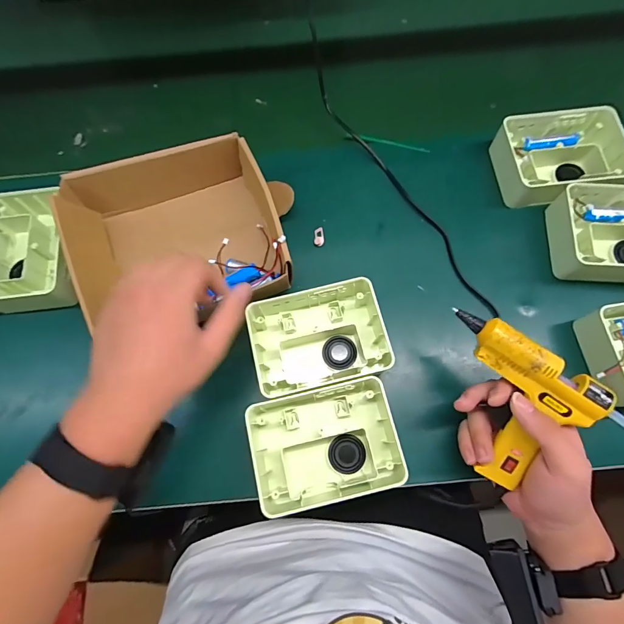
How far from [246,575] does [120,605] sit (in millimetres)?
483

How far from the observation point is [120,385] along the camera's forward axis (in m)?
0.29

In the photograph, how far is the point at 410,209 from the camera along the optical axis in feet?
1.56

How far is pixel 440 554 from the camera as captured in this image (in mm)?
431

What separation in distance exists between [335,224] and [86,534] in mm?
400

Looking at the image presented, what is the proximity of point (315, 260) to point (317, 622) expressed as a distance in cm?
36.8

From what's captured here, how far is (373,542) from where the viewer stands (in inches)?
17.06

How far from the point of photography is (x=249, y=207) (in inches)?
18.65

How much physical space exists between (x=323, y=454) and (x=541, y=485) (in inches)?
7.81

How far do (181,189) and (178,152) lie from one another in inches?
1.70

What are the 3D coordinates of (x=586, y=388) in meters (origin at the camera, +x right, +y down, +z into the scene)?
(0.228, 0.064, 0.305)

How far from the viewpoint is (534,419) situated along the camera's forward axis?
30.3cm

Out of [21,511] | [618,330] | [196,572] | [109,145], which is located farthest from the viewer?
[109,145]

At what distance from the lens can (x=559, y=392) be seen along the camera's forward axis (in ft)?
1.02

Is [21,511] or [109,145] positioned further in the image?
[109,145]

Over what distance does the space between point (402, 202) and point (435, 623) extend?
1.528 feet

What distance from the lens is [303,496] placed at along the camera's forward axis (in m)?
0.37

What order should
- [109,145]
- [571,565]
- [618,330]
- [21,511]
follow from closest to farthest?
[21,511] → [571,565] → [618,330] → [109,145]

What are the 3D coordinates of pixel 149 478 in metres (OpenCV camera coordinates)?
(-0.145, 0.149, 0.328)

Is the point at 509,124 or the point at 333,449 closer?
the point at 333,449

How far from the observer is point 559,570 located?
0.31 m

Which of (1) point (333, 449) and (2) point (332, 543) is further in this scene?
(2) point (332, 543)

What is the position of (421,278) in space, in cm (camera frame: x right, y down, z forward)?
(13.5, -4.1, 45.3)
